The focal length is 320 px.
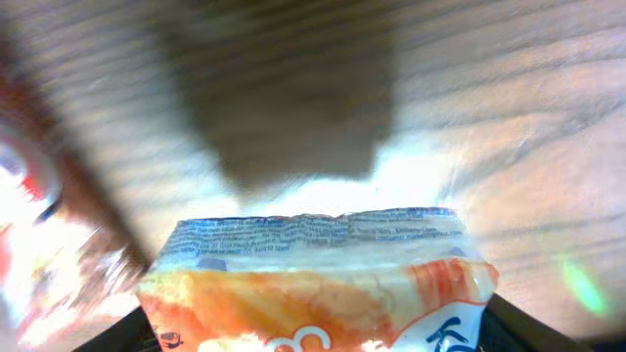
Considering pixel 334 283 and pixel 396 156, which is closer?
pixel 334 283

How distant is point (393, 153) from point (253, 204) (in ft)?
0.190

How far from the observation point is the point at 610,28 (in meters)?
0.094

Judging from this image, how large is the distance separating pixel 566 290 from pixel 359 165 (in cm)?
15.2

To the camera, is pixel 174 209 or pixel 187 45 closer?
pixel 187 45

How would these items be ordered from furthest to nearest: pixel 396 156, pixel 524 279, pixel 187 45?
pixel 524 279 → pixel 396 156 → pixel 187 45

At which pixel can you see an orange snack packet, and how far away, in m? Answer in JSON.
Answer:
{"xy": [323, 284], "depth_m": 0.059}

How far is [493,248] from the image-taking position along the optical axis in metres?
0.150

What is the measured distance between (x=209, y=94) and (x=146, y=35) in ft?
0.076

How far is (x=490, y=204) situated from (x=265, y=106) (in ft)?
0.334

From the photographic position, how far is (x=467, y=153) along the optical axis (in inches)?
4.62

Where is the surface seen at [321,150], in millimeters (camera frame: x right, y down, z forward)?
(4, -9, 114)

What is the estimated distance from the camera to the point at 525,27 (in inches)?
3.64

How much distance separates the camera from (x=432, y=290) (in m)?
0.060

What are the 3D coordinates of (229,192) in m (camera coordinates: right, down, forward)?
(-0.031, 0.007, 0.123)

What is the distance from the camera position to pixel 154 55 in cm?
9.2

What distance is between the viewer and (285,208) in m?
0.129

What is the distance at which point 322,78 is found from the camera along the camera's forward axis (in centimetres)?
9.9
